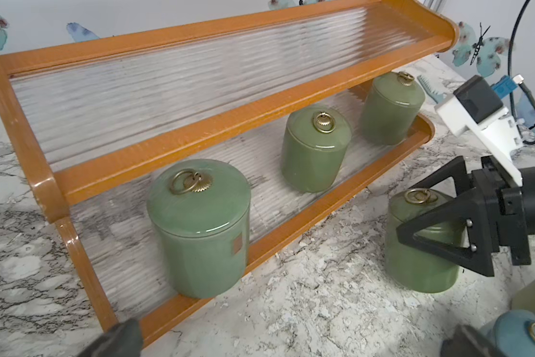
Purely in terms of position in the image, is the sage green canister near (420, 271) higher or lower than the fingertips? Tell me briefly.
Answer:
In the image, the sage green canister near (420, 271) appears higher than the fingertips.
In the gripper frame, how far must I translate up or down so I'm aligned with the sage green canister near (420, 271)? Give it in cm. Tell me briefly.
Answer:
Move the gripper 14.1 cm down.
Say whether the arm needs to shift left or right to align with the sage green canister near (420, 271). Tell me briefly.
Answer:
Confirmed: right.
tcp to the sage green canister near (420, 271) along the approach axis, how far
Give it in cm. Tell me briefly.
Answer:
About 16.2 cm, forward only.
